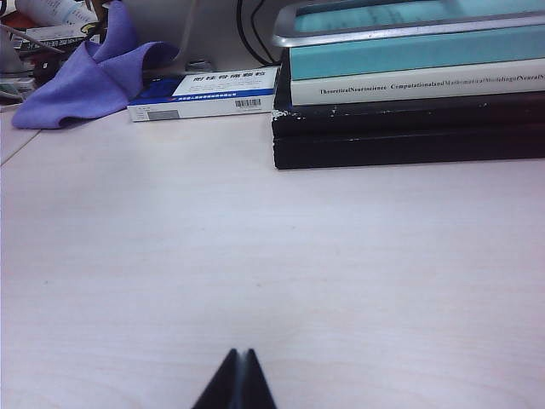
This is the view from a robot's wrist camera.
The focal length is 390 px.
> Side of the small white box located at (x=209, y=95) with respect to the end effector: left or right?
left
> tcp to the small white box located at (x=209, y=95) along the approach axis, how far
0.419 m
